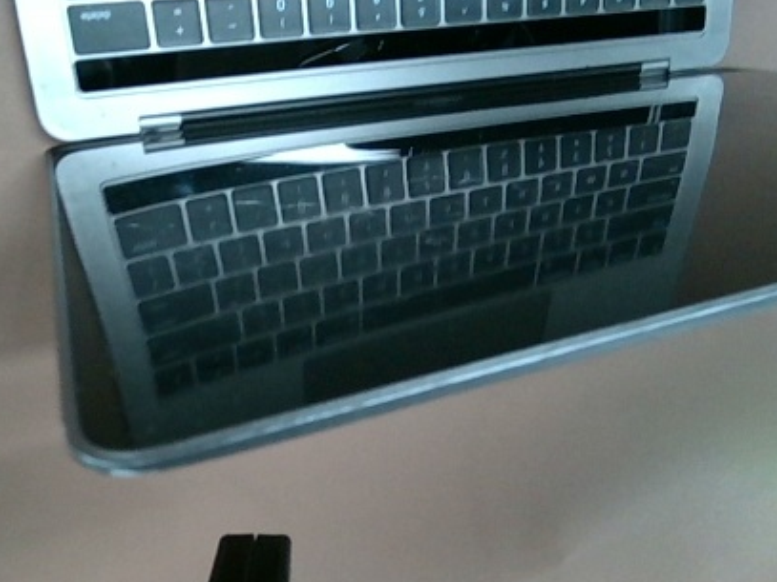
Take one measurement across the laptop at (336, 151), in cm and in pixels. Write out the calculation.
Real size ≈ 21.3 cm
Opposite edges: (54, 151), (709, 151)
Apparent size = 709 - 54 = 655 px
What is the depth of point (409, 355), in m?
0.131
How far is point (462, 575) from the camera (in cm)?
38.6
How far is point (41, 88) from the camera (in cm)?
25.0
